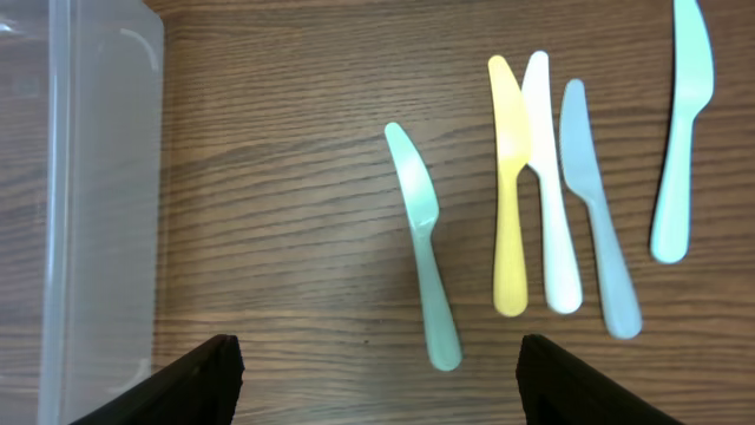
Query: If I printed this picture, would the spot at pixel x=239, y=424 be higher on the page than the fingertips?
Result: no
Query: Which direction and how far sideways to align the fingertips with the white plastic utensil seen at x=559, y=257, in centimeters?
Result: 12.4 to the right
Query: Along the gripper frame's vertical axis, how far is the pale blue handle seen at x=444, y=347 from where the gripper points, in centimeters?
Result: 12.2 down
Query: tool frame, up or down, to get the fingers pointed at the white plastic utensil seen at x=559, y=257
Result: down
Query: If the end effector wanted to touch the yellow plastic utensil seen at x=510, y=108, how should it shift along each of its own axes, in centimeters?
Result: 9.1 to the right, 2.7 up, 19.3 forward
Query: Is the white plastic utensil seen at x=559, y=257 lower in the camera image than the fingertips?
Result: no
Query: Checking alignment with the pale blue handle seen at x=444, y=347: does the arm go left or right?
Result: right
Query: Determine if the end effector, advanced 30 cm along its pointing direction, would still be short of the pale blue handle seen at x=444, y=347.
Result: no
